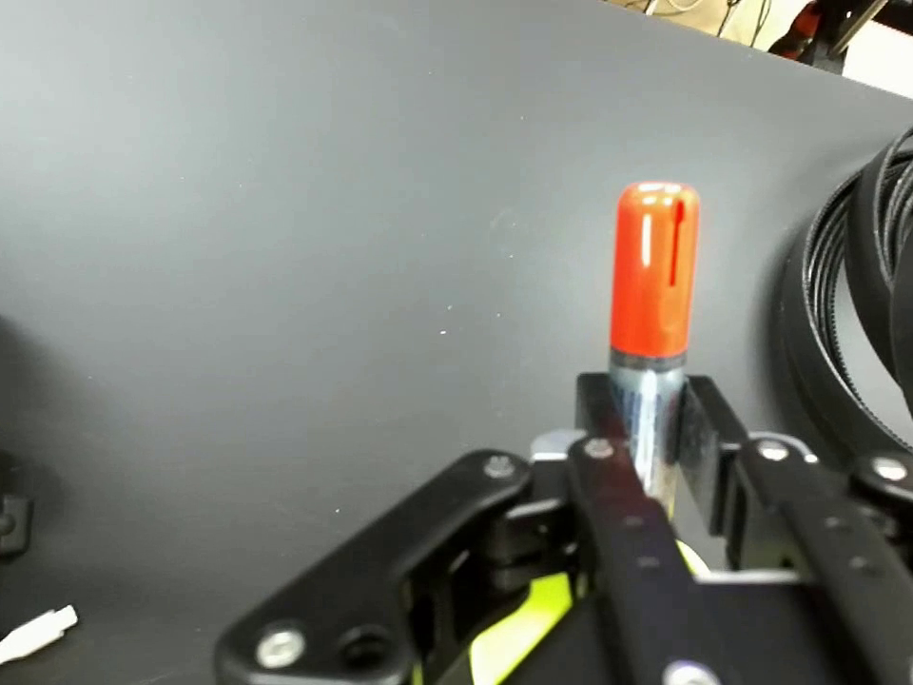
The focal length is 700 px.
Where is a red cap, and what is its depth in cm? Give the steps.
Pixel: (657, 205)
Endpoints: (647, 356), (660, 183)
Apparent span = √((660 - 647)² + (356 - 183)²) = 173 px
Actual span ≈ 3.8 cm
Distance from the camera = focal length × actual span / apparent span = 700 × 3.8 / 173 = 15.4 cm
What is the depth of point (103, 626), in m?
0.29
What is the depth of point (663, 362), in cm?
15.6
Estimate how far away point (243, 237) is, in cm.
34.1
